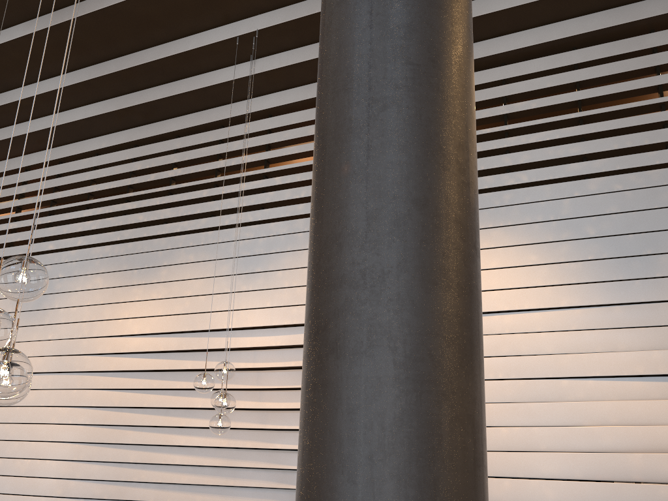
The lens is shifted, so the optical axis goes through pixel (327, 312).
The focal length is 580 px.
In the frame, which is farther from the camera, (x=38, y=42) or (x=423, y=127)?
(x=38, y=42)

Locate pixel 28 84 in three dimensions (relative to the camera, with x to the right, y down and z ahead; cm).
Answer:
(-344, -263, 662)

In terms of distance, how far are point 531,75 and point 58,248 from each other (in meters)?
5.32

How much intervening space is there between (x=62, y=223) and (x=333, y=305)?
6623 mm

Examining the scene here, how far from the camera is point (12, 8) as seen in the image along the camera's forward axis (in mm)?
5758

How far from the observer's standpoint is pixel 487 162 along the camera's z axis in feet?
16.1

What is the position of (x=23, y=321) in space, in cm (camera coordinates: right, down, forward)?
(-345, 10, 653)

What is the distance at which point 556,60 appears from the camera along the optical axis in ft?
16.3

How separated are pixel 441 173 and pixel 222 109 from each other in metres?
5.62

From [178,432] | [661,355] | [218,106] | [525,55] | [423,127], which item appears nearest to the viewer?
[423,127]

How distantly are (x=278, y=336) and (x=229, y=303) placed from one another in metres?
0.56

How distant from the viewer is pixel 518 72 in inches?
200

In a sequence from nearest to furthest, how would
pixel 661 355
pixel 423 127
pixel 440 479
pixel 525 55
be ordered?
pixel 440 479
pixel 423 127
pixel 661 355
pixel 525 55

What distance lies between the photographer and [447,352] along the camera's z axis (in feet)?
3.44

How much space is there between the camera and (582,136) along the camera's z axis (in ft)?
15.4

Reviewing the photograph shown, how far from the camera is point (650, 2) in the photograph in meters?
4.64

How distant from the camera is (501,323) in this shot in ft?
14.8

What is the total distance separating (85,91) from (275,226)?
2875 millimetres

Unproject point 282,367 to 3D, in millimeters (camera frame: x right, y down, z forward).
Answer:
(-414, 510, 5347)

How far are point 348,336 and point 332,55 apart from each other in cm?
66

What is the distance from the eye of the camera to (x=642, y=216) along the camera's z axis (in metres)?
4.31

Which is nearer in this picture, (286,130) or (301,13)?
(301,13)

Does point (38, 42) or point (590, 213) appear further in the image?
point (38, 42)
